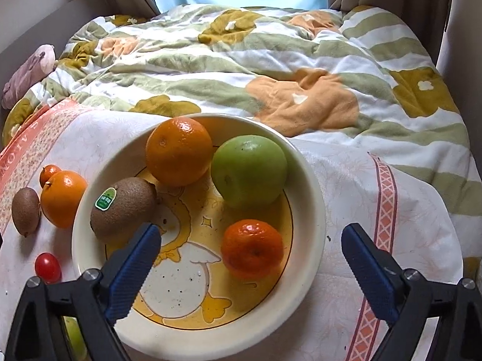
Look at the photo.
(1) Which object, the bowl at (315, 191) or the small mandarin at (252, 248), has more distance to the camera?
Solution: The more distant is the bowl.
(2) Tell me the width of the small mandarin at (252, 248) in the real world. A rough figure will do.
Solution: Probably around 0.04 m.
